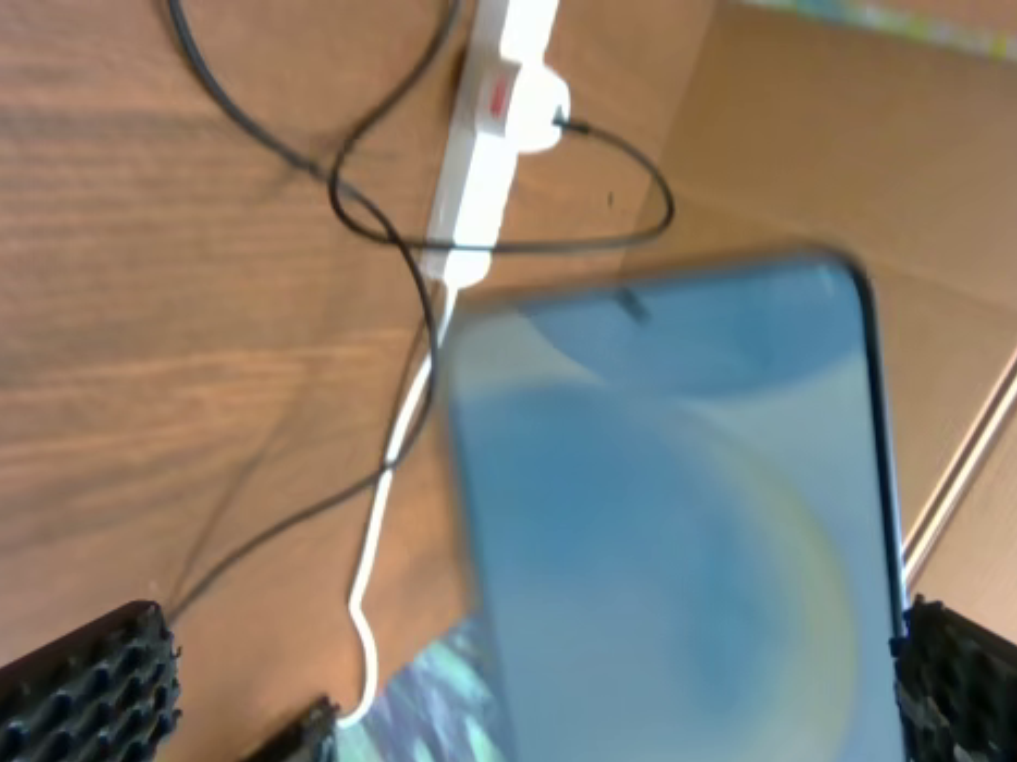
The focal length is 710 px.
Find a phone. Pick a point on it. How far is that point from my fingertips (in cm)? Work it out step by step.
Where the fingertips would meet: pixel (513, 643), depth ≈ 9.5 cm
Phone: pixel (665, 403), depth ≈ 12.2 cm
Ahead = object depth − fingertip depth = 12.2 − 9.5 = 2.7 cm
Right of the fingertips ≈ 2.6 cm
Down from the fingertips ≈ -3.2 cm
Straight-line distance = √(ahead² + right² + down²) = √(2.7² + 2.6² + (-3.2)²) = 4.9 cm
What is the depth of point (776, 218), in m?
0.791
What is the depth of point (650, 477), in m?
0.125
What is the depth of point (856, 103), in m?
0.736
